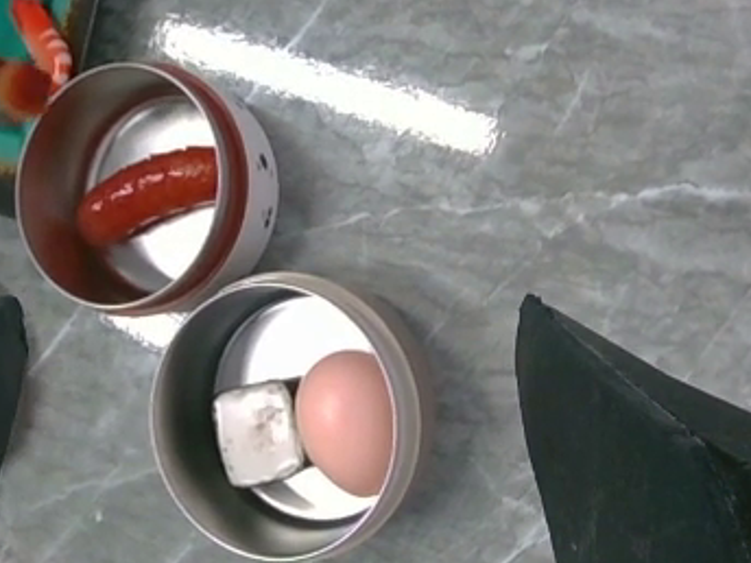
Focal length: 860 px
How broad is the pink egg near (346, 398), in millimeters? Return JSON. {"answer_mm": 38}
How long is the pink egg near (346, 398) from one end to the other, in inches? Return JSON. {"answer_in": 2.2}
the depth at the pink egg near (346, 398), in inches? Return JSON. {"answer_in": 13.3}
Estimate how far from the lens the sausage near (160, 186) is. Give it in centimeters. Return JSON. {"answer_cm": 39.3}
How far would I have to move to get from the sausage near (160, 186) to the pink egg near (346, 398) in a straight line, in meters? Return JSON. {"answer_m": 0.130}
